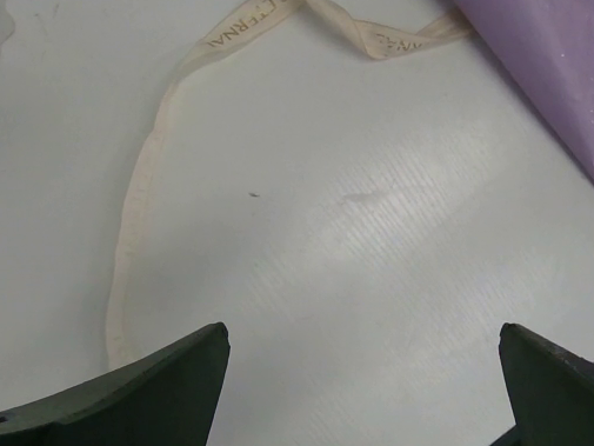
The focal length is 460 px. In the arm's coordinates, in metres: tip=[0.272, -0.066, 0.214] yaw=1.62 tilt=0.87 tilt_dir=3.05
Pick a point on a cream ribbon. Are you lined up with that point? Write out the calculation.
Cream ribbon: pixel (381, 41)
Spot straight below the gripper: (322, 296)
Error right in the image ≈ 0.043 m
Error up in the image ≈ 0.185 m
Image right, in the arm's axes = (cos(yaw), sin(yaw)) = (cos(1.62), sin(1.62)) = (-0.049, 0.999)
Image up, in the arm's axes = (-sin(yaw), cos(yaw)) = (-0.999, -0.049)
Move = error right * image right + error up * image up = 0.043 * (-0.049, 0.999) + 0.185 * (-0.999, -0.049) = (-0.187, 0.034) m
Target = tip + move = (0.272, -0.066) + (-0.187, 0.034) = (0.085, -0.032) m
Distance to move = sqrt((-0.187)^2 + 0.034^2) = 0.190 m
Lined up (within 0.02 m)? 0.190 >= 0.02, so no
